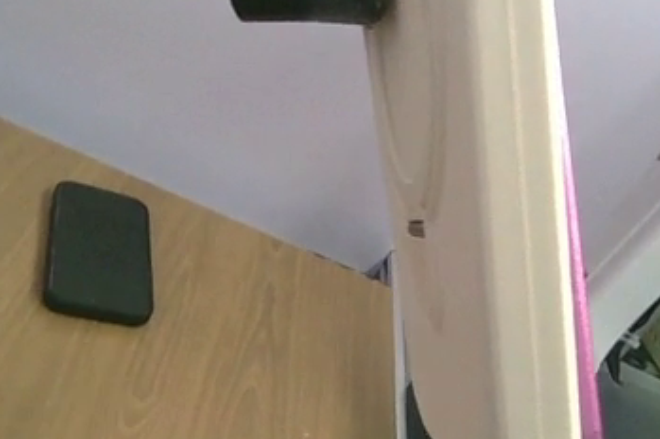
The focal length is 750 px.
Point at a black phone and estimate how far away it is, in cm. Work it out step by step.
Position in the image: (97, 254)
Edge pixels: (48, 248), (150, 258)
Size in the image = √((150 - 48)² + (258 - 248)²) = 102 px
Real size ≈ 7.4 cm
Distance = focal length × real size / size in the image = 750 × 7.4 / 102 = 54.4 cm
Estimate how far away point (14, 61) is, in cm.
68.1
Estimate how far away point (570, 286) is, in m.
0.087
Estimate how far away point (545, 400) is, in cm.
8.8
